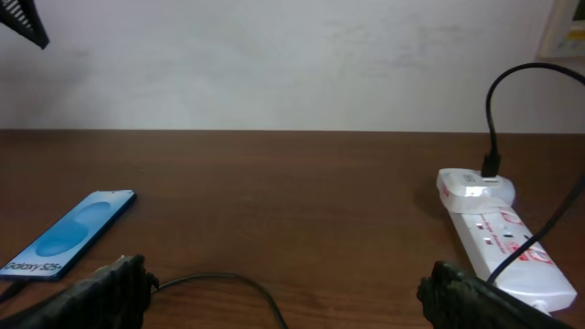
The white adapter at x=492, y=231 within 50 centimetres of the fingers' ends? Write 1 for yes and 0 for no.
1
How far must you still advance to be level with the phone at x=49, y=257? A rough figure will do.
Estimated 18 centimetres.
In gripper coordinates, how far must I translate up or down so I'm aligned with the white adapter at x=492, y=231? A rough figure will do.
You'd move 12 centimetres down.
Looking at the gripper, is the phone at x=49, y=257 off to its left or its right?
I'd say left.
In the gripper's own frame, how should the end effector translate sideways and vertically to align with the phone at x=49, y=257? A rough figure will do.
Shift 27 centimetres left and 16 centimetres down.
